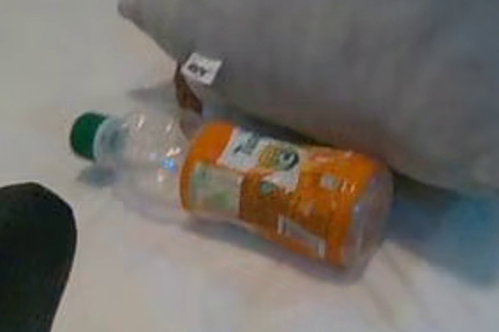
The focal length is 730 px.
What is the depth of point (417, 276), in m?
0.355
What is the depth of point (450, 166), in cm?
32.5
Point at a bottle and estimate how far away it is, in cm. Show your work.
Position in the image: (320, 200)
Opposite edges: (216, 220), (242, 128)
Span in the image = sqrt((242 - 216)^2 + (220 - 128)^2) = 96 px
True span ≈ 4.9 cm
Distance from the camera = focal length * true span / span in the image = 730 * 4.9 / 96 = 37.3 cm
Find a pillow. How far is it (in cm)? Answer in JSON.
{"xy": [402, 13], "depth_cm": 34.3}
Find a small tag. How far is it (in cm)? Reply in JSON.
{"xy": [198, 67], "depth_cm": 41.7}
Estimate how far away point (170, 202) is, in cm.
39.7
